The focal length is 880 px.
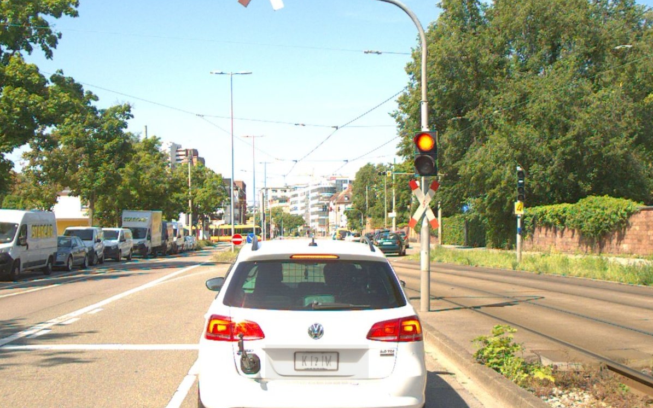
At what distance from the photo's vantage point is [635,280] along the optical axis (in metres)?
21.8

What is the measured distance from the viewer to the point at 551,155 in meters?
59.0

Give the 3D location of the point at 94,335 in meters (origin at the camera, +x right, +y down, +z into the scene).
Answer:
(-3.46, 1.87, 13.03)

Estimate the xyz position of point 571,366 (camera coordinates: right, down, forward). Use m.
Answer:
(2.60, 1.65, 9.38)

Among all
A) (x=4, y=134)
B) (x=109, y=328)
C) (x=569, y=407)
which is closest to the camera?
(x=569, y=407)

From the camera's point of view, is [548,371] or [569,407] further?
[548,371]

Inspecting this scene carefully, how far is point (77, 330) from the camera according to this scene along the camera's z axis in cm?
1405

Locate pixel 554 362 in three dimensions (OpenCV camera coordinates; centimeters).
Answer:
(244, 162, 946)

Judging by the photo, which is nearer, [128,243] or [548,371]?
[548,371]

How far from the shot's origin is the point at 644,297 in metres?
17.9

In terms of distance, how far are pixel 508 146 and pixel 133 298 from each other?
124ft

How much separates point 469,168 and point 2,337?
44701 millimetres

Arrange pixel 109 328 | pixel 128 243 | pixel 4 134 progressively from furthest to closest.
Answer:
pixel 128 243 > pixel 4 134 > pixel 109 328

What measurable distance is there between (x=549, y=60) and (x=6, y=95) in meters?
37.7

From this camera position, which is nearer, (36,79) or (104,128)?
(36,79)

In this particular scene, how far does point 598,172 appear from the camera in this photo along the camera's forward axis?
56.3m

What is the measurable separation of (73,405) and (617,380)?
203 inches

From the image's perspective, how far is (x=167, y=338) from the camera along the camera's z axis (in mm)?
12704

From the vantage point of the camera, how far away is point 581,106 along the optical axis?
52965 mm

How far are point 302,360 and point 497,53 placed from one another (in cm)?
5733

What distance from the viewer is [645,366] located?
9.79 meters

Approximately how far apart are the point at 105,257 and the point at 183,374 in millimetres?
40259

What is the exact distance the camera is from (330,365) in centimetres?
620
